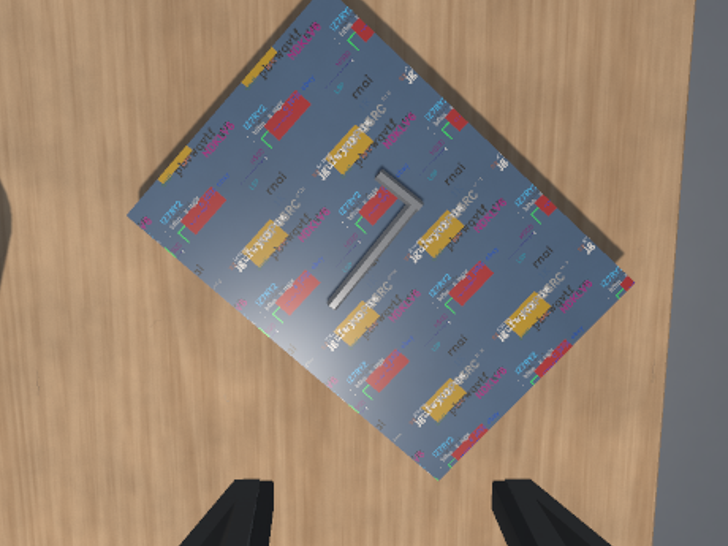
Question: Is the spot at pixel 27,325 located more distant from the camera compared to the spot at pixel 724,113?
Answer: Nope

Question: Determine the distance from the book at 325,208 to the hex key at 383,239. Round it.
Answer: Roughly 0.04 meters

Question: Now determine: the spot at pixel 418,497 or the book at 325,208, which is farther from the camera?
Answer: The spot at pixel 418,497

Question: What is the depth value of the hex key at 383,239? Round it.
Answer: Roughly 0.35 meters

